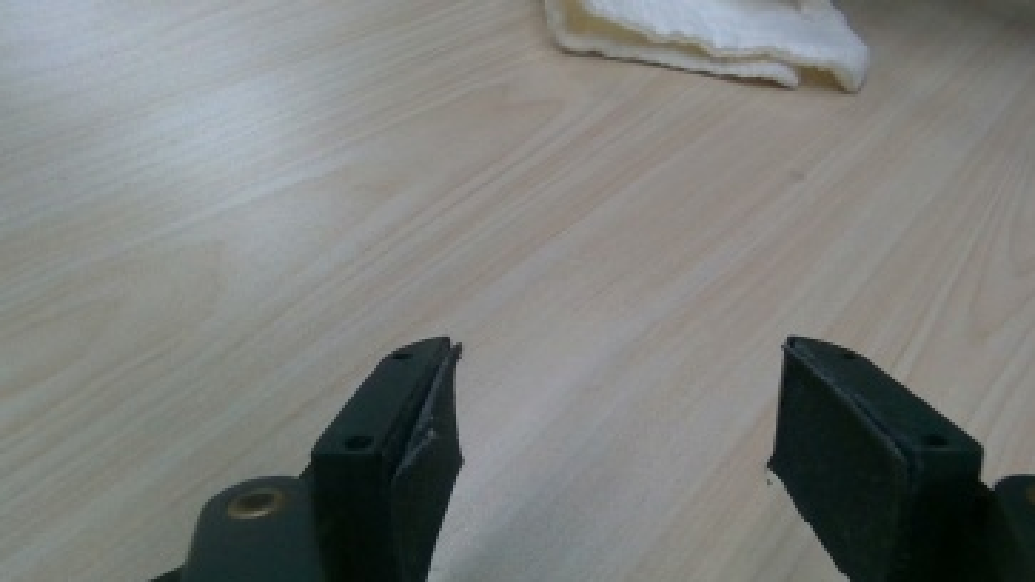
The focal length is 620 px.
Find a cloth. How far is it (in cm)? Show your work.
Position in the image: (711, 35)
Edges: (560, 45), (865, 45)
Apparent size = 865 - 560 = 305 px
Real size ≈ 13.6 cm
Depth = focal length · real size / apparent size = 620 · 13.6 / 305 = 27.6 cm
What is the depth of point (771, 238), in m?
0.21
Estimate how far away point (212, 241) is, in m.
0.18
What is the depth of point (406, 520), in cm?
7.5
